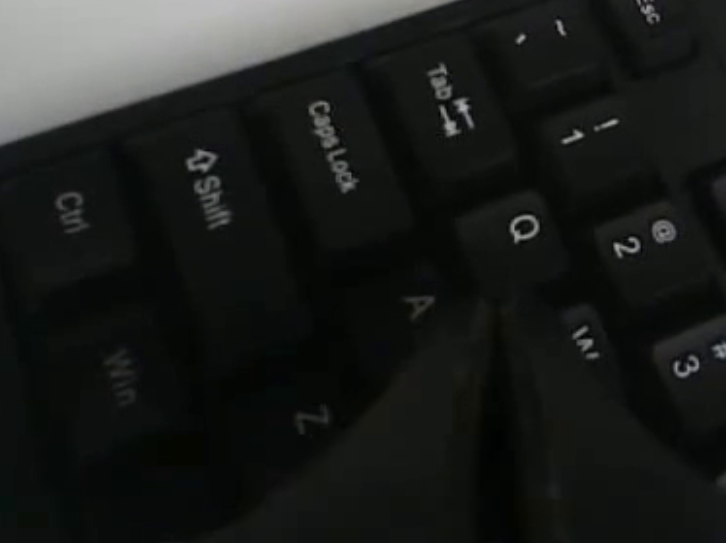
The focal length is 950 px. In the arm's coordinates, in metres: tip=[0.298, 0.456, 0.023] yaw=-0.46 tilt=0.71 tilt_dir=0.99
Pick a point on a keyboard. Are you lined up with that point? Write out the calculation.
Keyboard: pixel (162, 293)
Where the gripper would land if lowered vertically: (467, 431)
Gap right in the picture ≈ -0.045 m
Gap up in the picture ≈ 0.017 m
Picture right, in the arm's axes = (cos(yaw), sin(yaw)) = (cos(-0.46), sin(-0.46)) = (0.896, -0.444)
Picture up, in the arm's axes = (-sin(yaw), cos(yaw)) = (0.444, 0.896)
Move = gap right × picture right + gap up × picture up = -0.045 × (0.896, -0.444) + 0.017 × (0.444, 0.896) = (-0.033, 0.035) m
New position = tip + move = (0.298, 0.456) + (-0.033, 0.035) = (0.265, 0.491) m
Length of the move = √((-0.033)² + 0.035²) = 0.048 m
Lined up (within 0.02 m)? 0.048 ≥ 0.02, so no
